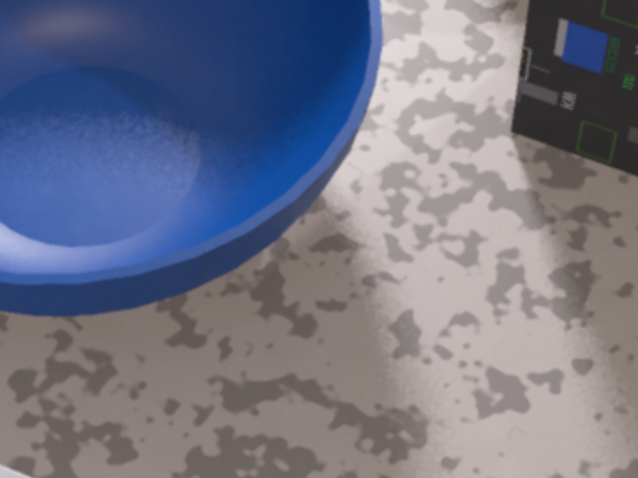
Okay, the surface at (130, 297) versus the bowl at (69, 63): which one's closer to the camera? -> surface at (130, 297)
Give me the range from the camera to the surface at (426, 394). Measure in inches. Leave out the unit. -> 19.7
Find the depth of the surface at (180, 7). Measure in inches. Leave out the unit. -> 22.2
